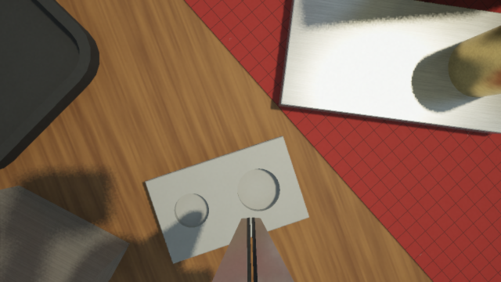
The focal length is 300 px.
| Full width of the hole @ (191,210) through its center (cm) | 2.0 cm |
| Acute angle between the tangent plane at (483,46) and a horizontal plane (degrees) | 90° |
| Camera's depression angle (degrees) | 88° |
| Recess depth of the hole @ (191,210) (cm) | 0.4 cm |
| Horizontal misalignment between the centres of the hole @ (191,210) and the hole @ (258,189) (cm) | 4.1 cm |
